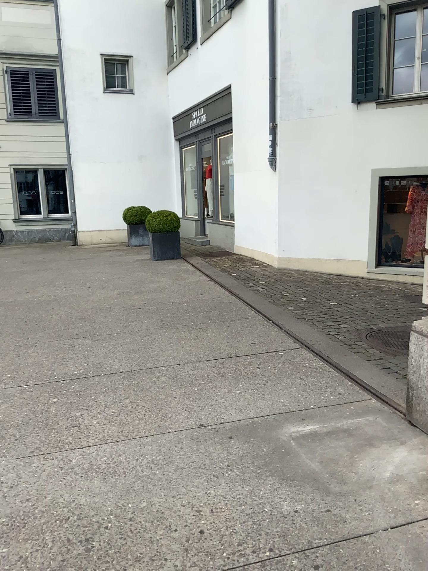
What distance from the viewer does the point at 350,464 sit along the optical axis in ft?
8.03

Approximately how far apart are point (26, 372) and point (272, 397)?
2079 millimetres

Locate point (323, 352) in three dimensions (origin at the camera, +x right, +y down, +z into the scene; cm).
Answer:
(94, 62, 404)

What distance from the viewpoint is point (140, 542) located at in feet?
6.52

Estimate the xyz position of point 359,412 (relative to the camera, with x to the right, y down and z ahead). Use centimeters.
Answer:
(92, 84, 299)

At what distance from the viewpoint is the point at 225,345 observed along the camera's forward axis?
4398 millimetres

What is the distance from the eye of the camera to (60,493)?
234 centimetres

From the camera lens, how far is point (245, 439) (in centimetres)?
276

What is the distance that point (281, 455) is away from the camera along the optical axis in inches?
101

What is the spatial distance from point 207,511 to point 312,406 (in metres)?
1.20

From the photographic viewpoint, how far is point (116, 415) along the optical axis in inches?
124

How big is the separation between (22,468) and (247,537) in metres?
1.32

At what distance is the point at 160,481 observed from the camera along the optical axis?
239cm

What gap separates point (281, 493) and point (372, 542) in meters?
0.47

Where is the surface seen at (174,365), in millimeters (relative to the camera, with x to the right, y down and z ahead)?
(-327, 723, 3963)

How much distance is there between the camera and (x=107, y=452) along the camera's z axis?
8.81 feet
